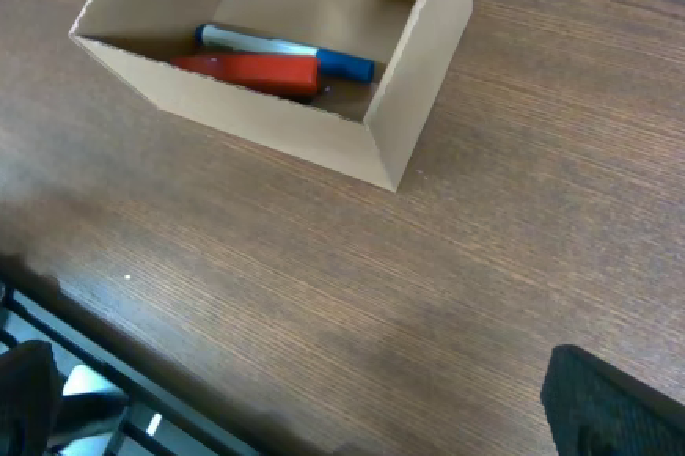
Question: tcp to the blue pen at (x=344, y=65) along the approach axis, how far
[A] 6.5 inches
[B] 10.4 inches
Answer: [B]

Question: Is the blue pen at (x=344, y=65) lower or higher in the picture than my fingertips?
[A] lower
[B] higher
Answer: [B]

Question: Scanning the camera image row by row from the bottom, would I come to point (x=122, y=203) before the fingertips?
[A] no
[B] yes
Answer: [A]

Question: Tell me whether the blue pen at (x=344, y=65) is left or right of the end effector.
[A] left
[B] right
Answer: [B]

